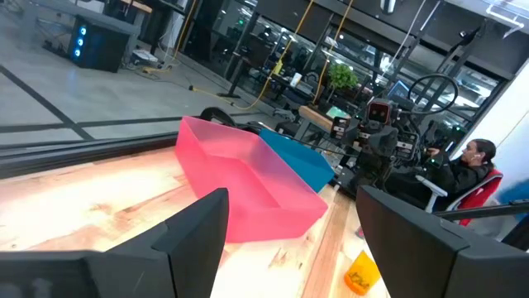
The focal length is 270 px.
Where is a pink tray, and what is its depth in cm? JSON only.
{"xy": [228, 160], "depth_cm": 58.2}
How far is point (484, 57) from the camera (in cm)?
353.7
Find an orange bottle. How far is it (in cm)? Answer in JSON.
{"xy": [362, 276], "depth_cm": 39.6}
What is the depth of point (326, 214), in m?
0.58
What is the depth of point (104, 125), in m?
2.02
